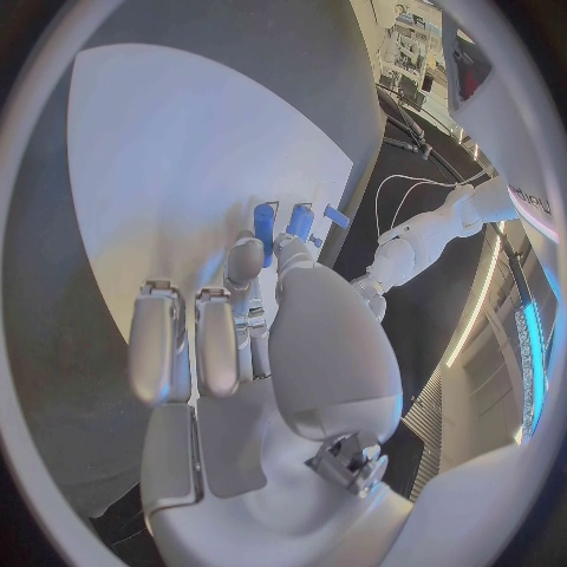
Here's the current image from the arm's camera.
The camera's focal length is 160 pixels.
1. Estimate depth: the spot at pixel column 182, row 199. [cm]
approximately 7.4 cm
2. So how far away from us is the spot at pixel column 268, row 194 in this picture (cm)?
approximately 12.9 cm
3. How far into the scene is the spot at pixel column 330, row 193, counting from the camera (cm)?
approximately 24.7 cm
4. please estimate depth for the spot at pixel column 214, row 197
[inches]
approximately 3.5 in
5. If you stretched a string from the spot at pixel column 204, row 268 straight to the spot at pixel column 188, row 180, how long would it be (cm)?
approximately 5.5 cm
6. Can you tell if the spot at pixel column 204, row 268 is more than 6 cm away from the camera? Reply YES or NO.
YES
